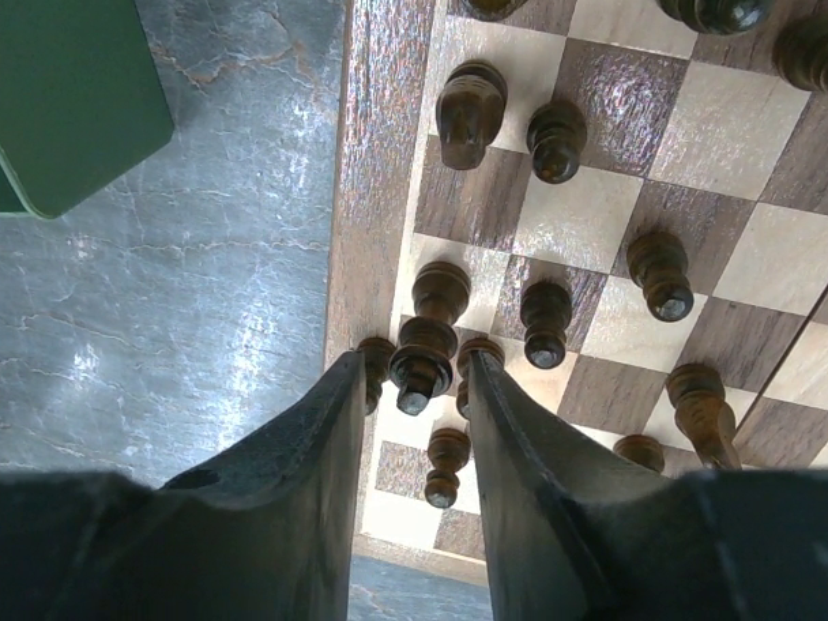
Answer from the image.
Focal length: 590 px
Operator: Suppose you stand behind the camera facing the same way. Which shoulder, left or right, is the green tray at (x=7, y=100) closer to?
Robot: left
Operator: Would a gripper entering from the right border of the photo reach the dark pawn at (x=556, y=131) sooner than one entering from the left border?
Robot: yes
